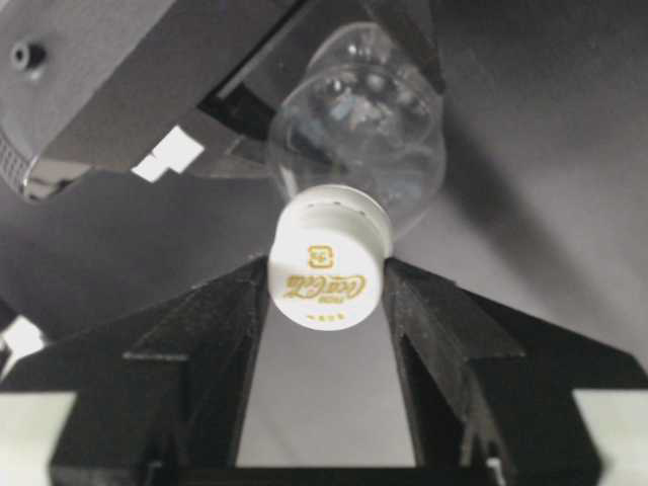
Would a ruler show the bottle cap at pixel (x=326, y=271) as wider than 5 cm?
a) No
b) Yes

a

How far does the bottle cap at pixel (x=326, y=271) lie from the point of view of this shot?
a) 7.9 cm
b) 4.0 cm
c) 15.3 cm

c

